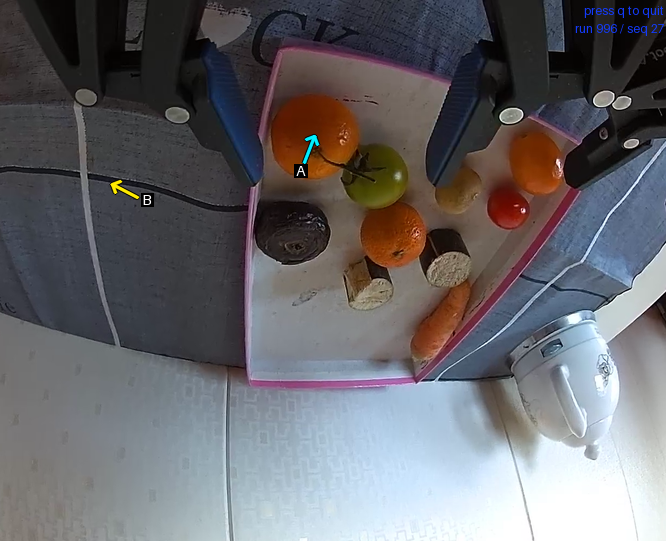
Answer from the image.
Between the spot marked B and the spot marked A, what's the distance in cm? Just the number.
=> 13
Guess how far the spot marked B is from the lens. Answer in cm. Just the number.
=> 16
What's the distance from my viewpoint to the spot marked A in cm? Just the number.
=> 13
